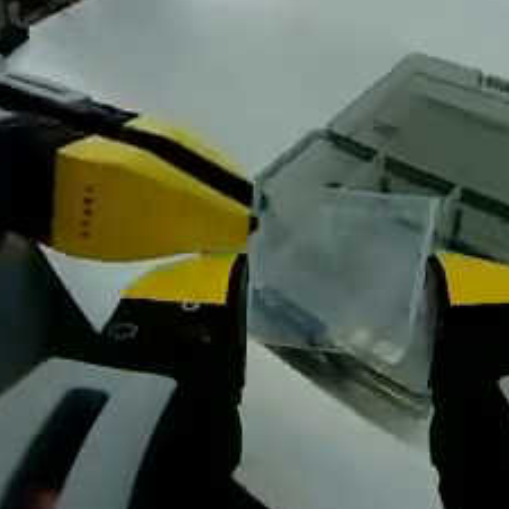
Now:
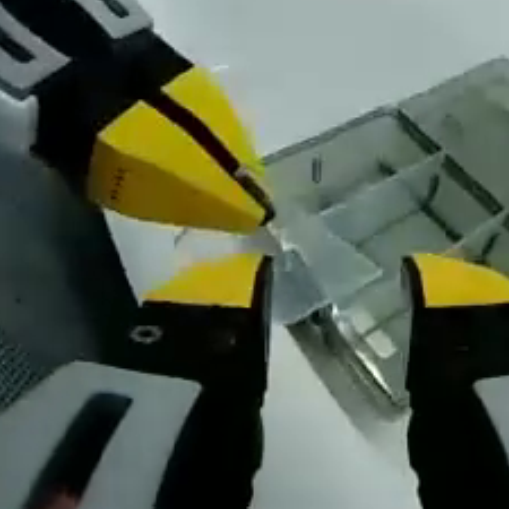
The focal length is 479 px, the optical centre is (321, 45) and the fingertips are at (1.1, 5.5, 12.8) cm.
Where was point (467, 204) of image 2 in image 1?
[421, 194]
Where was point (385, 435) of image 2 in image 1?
[409, 431]
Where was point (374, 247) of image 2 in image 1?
[345, 257]
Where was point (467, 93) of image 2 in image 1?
[389, 96]
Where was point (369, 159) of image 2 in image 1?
[314, 182]
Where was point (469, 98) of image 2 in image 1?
[392, 99]
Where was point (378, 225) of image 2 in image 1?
[343, 237]
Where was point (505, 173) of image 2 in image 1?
[447, 154]
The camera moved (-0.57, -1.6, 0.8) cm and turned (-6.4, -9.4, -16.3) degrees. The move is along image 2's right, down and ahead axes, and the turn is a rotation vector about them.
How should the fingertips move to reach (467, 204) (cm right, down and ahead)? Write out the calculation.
In image 1: (421, 194)
Lens distortion: too large to triangulate
Depth by eye ≈ 27.1 cm
Right of the camera ≈ 8.9 cm
Down from the camera ≈ 9.7 cm
Offset = (right, down, depth) - fingertips = (8.9, 9.7, 27.1) - (1.1, 5.5, 12.8) = (7.8, 4.2, 14.3) cm
If I closed now, would that point be between the fingertips? no
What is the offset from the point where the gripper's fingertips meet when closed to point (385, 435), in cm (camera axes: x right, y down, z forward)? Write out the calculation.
In image 1: (409, 431)
Lens distortion: too large to triangulate
Depth by eye ≈ 17.5 cm
Right of the camera ≈ 3.2 cm
Down from the camera ≈ 19.1 cm
Offset = (right, down, depth) - fingertips = (3.2, 19.1, 17.5) - (1.1, 5.5, 12.8) = (2.1, 13.6, 4.7) cm
If I closed now, would that point be between the fingertips? no
